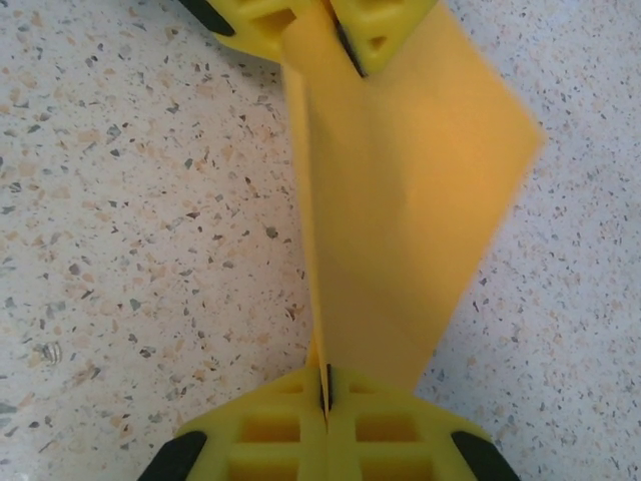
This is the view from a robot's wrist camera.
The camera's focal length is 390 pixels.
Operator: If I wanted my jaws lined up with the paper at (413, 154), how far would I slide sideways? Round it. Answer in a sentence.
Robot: The lateral offset of the paper from the gripper fingertips is 3 cm to the right.
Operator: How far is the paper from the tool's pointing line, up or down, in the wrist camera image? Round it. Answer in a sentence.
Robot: In the wrist camera image, the vertical offset of the paper from the gripper's pointing line is 4 cm up.
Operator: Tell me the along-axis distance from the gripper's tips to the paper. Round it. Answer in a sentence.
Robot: Ignoring sideways offset, the paper is ahead of the fingertips along the gripper's pointing direction by 7 cm.
